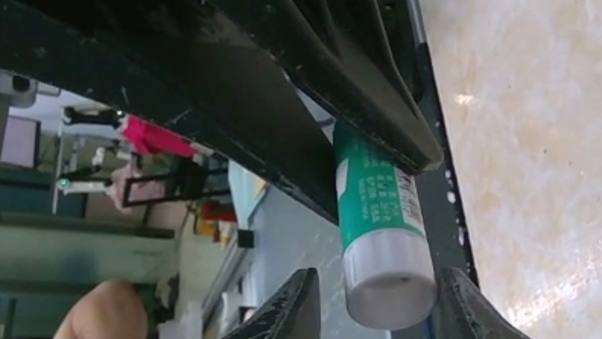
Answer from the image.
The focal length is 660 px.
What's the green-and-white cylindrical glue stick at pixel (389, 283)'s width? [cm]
1.8 cm
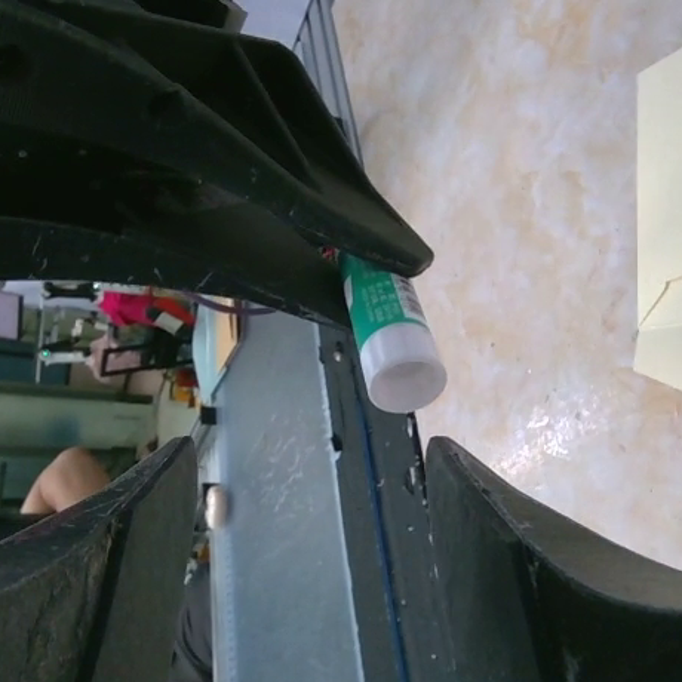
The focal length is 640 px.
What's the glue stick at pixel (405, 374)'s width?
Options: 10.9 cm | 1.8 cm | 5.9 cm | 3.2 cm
1.8 cm
